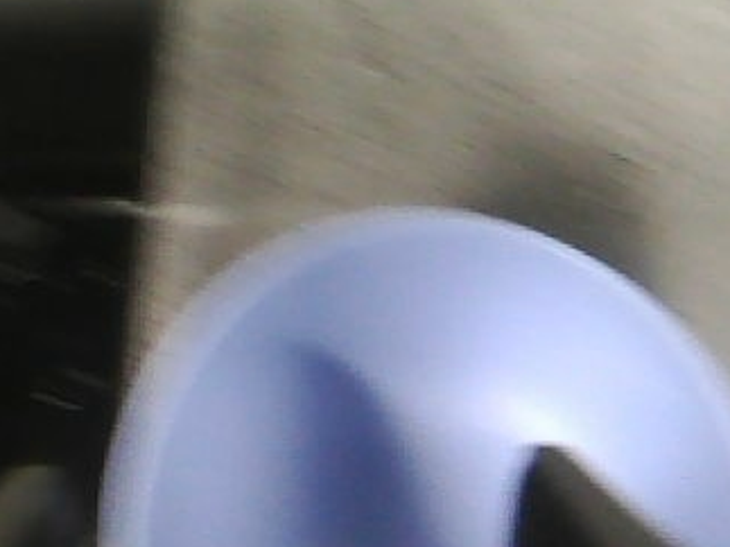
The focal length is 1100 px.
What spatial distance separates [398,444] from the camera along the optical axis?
12.50 inches

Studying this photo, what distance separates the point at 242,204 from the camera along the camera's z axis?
36.2 centimetres

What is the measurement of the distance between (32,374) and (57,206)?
58 mm

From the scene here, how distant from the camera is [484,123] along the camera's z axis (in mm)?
349

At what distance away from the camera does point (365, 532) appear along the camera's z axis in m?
0.314

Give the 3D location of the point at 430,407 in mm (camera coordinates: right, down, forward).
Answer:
(18, 38, 316)

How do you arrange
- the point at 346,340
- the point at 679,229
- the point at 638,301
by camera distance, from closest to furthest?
the point at 638,301
the point at 346,340
the point at 679,229

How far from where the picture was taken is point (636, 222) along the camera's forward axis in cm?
32.9

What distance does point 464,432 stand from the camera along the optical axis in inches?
12.38

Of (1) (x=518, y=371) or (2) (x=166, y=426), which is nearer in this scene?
(2) (x=166, y=426)

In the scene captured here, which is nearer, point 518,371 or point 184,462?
point 184,462

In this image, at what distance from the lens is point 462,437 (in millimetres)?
314

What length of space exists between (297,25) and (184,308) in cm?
10.4

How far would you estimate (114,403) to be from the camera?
1.152 ft

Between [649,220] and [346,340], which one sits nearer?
[346,340]

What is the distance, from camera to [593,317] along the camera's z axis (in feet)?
0.886

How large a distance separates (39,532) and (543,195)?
0.259 meters

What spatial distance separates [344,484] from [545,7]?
162 mm

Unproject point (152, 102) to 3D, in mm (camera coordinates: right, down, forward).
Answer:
(-73, -59, 377)

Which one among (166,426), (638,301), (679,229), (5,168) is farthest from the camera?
(5,168)

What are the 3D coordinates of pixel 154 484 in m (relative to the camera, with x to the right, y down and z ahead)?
(-0.052, 0.052, 0.272)

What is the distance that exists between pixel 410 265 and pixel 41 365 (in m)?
0.148

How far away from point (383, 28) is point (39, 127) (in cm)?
12.7
